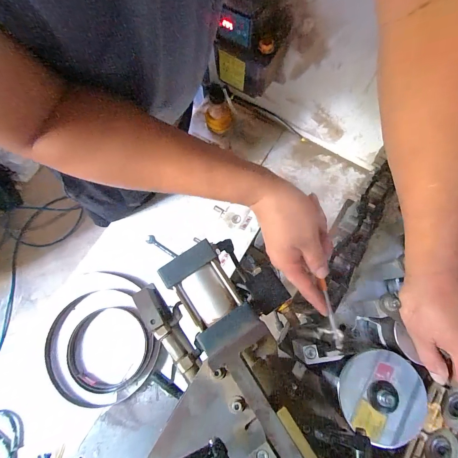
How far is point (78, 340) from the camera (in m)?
0.696
